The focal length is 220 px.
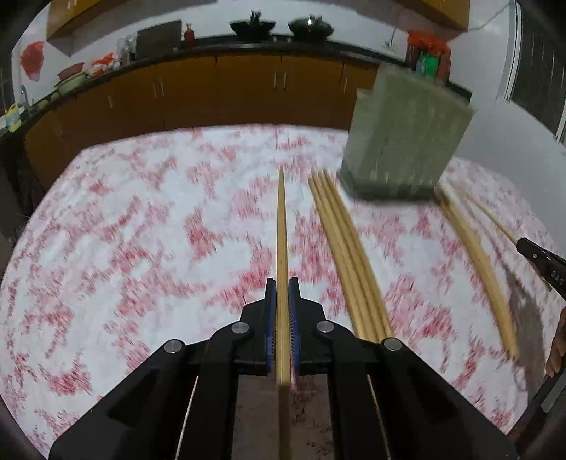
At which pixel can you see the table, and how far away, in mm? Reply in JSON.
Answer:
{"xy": [124, 230], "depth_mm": 174}

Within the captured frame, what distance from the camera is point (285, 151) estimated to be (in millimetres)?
285

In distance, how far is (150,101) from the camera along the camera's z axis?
1051mm

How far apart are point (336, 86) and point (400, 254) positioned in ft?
4.43

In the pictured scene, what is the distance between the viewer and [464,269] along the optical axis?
0.578 ft

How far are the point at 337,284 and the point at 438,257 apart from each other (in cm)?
12.3

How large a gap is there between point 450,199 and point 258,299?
30.6 cm

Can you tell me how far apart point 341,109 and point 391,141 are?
1334mm

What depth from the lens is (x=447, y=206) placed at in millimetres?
242

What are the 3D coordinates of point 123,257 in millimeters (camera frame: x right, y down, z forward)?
(-140, 25, 155)

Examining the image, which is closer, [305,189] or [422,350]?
[422,350]

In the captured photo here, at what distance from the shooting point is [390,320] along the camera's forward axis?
14.1cm

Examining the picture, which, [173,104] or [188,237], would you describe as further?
[173,104]

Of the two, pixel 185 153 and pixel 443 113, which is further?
pixel 185 153

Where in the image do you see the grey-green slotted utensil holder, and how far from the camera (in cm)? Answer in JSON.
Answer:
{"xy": [407, 142], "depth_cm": 17.7}

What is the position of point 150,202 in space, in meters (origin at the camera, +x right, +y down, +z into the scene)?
(-0.141, -0.029, 0.201)

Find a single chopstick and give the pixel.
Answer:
[282,226]

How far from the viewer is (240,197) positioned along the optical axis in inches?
8.51

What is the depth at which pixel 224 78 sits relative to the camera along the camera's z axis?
1041mm

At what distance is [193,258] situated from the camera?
0.539 ft
